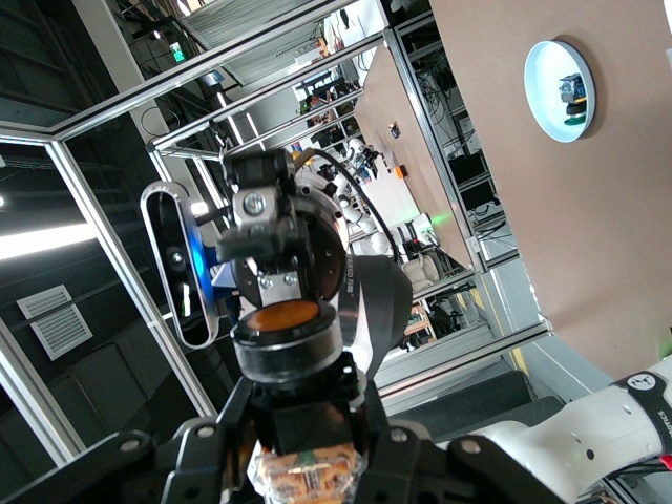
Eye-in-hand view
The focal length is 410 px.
Q: Point column 197, row 285 or the point seen at column 286, row 320: which one is nearer the camera?
A: point seen at column 286, row 320
Q: How far is point column 306, row 382 from where the picture was taken? Measure in mm.
A: 131
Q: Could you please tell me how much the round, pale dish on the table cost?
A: I'm sorry, but the photo can't show what the dish cost.
Q: What's nearer the camera in this picture, point column 560, row 314 or point column 187, row 378?
A: point column 560, row 314
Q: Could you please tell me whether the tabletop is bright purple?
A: No, it's brown.
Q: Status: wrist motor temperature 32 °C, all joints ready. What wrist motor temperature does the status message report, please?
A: 32 °C
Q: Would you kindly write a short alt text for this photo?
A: A tilted view past a dark robot gripper shows a brown tabletop, white robot arms and metal framing in a workshop.
